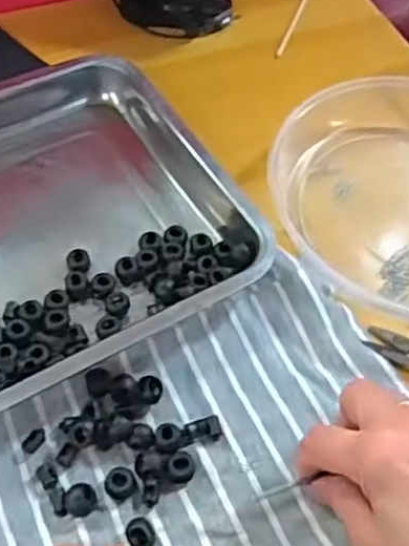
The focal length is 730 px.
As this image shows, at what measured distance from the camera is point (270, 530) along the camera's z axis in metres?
0.434

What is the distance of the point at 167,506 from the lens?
17.17 inches

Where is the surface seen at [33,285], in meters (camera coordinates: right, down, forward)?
(-0.117, 0.007, 0.503)

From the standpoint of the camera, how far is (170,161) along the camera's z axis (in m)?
0.572

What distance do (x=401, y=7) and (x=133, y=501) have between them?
70.8cm

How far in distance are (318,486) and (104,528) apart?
124mm

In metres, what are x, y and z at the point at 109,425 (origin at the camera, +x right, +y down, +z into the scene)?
(-0.056, 0.089, 0.446)

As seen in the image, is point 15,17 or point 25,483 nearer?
point 25,483

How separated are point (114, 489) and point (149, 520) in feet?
0.085

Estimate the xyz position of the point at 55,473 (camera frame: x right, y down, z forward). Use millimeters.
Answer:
(-87, 115, 442)

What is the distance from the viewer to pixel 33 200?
553mm

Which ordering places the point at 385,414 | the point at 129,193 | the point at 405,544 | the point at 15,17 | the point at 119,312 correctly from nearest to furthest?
the point at 405,544, the point at 385,414, the point at 119,312, the point at 129,193, the point at 15,17

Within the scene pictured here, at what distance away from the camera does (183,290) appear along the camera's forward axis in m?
0.498

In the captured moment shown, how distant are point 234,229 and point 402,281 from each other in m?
0.127

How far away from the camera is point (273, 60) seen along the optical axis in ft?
2.145

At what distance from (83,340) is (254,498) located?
5.65 inches

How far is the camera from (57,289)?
1.633 feet

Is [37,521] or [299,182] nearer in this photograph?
[37,521]

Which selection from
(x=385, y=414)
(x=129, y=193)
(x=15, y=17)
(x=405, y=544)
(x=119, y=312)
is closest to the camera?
(x=405, y=544)

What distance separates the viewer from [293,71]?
647 millimetres

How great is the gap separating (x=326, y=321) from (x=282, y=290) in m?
0.037

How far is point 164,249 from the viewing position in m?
0.520

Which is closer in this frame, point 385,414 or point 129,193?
point 385,414
